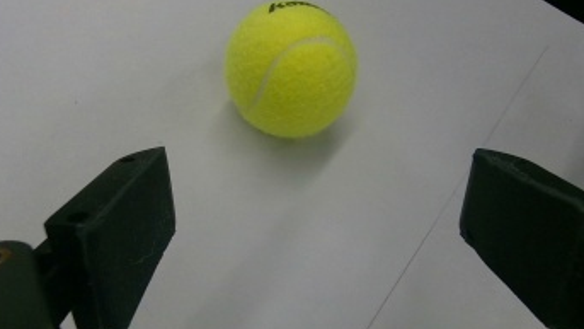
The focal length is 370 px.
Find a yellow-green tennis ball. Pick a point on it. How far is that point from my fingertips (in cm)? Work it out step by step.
Where the fingertips would meet: pixel (310, 185), depth ≈ 10.8 cm
Yellow-green tennis ball: pixel (290, 67), depth ≈ 16.0 cm
Forward = object depth - fingertip depth = 16.0 - 10.8 = 5.2 cm
Right of the fingertips ≈ -0.7 cm
Down from the fingertips ≈ -5.4 cm
Total distance = √(forward² + right² + down²) = √(5.2² + (-0.7)² + (-5.4)²) = 7.5 cm
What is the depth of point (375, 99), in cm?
23.7
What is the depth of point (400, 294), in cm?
18.2
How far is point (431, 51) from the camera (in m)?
0.270
